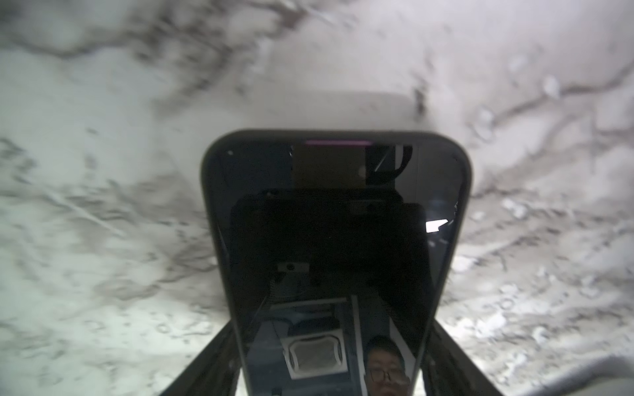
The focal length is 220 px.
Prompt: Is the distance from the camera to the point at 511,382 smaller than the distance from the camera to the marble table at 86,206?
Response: Nope

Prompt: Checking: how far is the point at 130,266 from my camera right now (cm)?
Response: Approximately 9 cm

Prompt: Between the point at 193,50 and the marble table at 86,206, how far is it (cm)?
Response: Approximately 7 cm

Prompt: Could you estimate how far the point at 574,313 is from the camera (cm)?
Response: Approximately 9 cm

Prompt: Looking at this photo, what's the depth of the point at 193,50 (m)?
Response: Approximately 0.06 m

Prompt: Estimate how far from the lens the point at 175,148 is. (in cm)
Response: Approximately 7 cm

